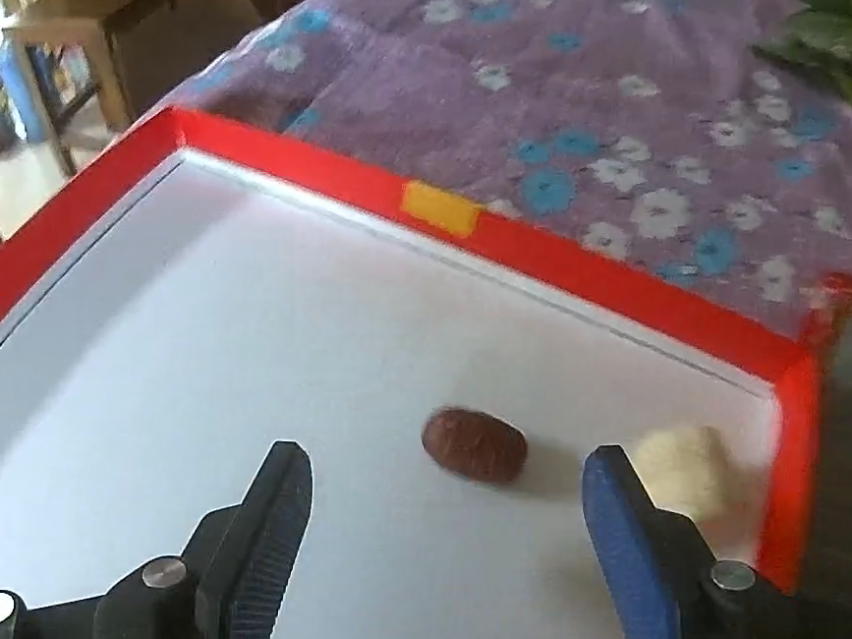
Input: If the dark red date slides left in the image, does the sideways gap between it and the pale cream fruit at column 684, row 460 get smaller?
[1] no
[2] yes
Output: [1]
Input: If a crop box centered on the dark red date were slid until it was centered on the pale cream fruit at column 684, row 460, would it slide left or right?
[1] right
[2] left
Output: [1]
